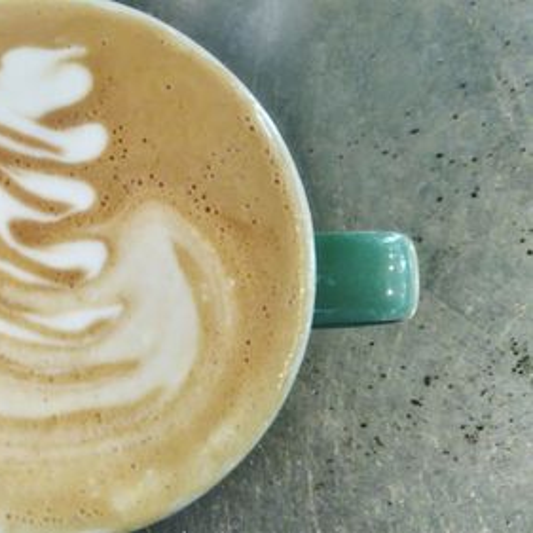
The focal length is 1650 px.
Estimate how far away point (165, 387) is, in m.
0.293
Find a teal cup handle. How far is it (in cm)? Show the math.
Location: (365, 279)
Edge pixels: (315, 291), (416, 266)
Apparent span = √((416 − 315)² + (291 − 266)²) = 104 px
True span ≈ 1.9 cm
Depth = focal length × true span ÷ apparent span = 1650 × 1.9 ÷ 104 = 30.1 cm
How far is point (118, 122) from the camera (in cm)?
29.7
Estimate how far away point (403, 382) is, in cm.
34.0
